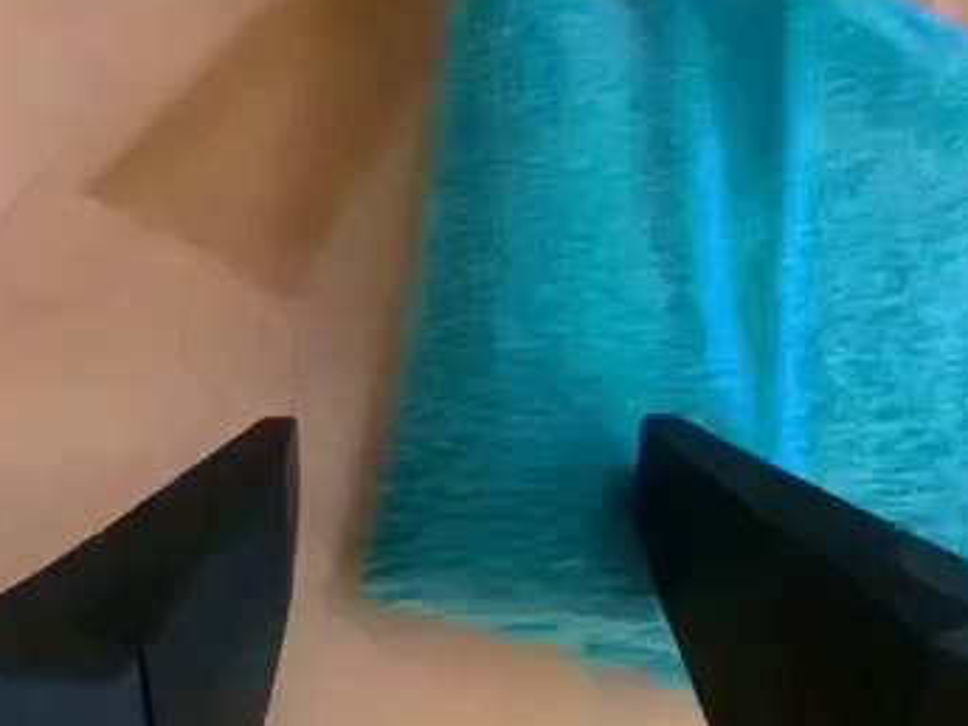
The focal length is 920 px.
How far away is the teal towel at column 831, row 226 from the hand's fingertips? 0.082 meters
